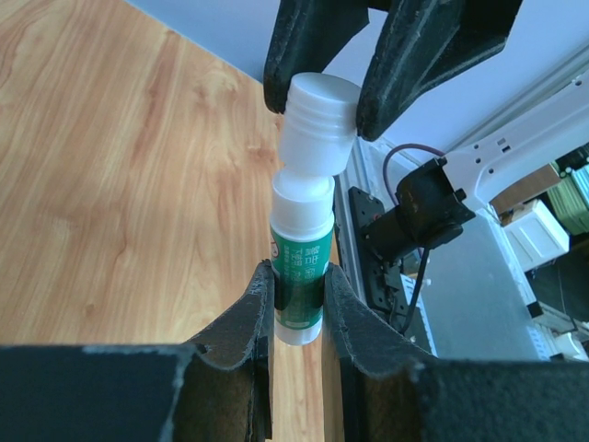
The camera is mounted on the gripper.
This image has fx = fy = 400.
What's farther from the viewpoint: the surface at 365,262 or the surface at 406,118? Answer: The surface at 406,118 is further.
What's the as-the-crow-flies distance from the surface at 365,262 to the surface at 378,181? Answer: Best guess: 8.5 inches.
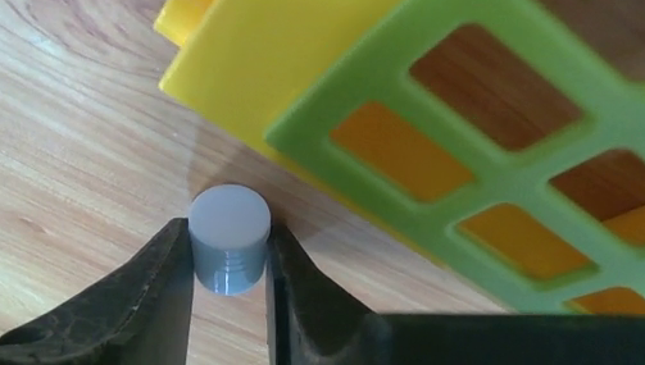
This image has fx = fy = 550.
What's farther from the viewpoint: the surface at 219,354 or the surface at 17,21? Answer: The surface at 219,354 is further.
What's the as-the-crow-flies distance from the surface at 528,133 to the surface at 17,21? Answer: Best guess: 4.2 inches.
